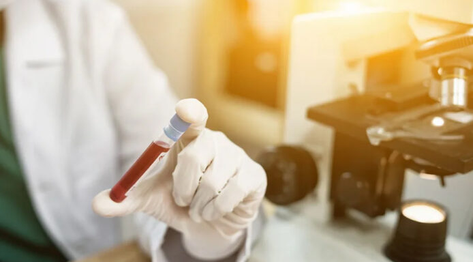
1. The black knob seen at (x=288, y=173) — depth? Use a full sentence.
The estimated depth of the black knob seen at (x=288, y=173) from the camera is 711mm.
2. The test tube — depth? Use a full sentence.
The estimated depth of the test tube from the camera is 540mm.
3. The white latex glove — depth? Use a full sentence.
The estimated depth of the white latex glove from the camera is 583mm.
4. The point at (x=375, y=171) — depth? Use a full sentence.
The estimated depth of the point at (x=375, y=171) from the camera is 721mm.
5. The point at (x=50, y=177) — depth? Use a full sentence.
The estimated depth of the point at (x=50, y=177) from the camera is 872mm.
6. The point at (x=2, y=39) — depth? Use a full sentence.
The estimated depth of the point at (x=2, y=39) from the camera is 882mm.
